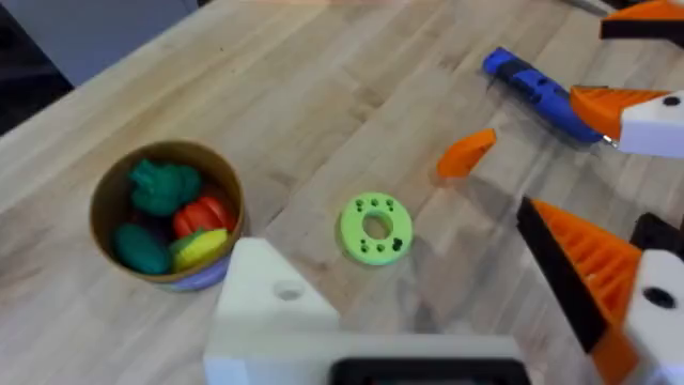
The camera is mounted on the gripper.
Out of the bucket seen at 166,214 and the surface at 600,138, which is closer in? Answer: It's the bucket seen at 166,214.
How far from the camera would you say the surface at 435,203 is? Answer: That's 51.3 centimeters.
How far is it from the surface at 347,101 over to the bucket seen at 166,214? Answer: Around 30.1 centimeters, point to point.
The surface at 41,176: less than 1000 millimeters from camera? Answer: yes
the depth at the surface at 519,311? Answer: Close to 46.4 centimeters.
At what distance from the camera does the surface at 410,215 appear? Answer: Depth: 50.1 centimeters.
